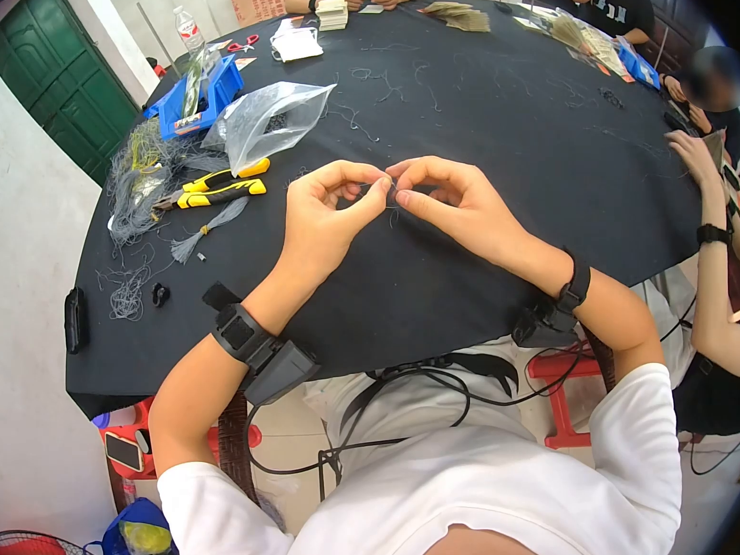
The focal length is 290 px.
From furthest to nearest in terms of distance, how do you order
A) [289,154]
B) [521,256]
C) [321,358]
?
[289,154], [321,358], [521,256]

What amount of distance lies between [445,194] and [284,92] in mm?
222

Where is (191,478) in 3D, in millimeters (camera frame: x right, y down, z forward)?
(-145, 169, 166)

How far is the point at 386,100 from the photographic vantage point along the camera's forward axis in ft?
1.31

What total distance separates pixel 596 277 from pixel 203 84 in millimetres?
611

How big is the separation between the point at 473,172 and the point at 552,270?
104 mm

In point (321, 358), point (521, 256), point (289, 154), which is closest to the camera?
point (521, 256)

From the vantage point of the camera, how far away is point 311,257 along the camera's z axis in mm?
216

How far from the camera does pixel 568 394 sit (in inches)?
32.86

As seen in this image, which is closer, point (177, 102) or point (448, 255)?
point (448, 255)

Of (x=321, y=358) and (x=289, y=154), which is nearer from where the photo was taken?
(x=321, y=358)

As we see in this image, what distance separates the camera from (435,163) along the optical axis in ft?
0.73

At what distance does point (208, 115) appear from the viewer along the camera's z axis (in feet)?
1.23

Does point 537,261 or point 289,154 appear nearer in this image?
point 537,261

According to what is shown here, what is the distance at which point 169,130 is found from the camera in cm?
38.2

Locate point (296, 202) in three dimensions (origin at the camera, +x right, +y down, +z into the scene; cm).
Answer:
(-5.7, -5.9, 21.8)

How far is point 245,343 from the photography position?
21.3 centimetres

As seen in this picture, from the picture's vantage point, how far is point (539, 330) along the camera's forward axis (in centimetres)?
21.3

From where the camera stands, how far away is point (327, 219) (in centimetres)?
21.3

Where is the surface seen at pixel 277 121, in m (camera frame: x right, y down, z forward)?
(-0.138, -0.243, 0.390)

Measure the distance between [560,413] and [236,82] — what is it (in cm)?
125.9

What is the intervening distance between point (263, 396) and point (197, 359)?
64 millimetres

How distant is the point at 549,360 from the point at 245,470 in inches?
38.86
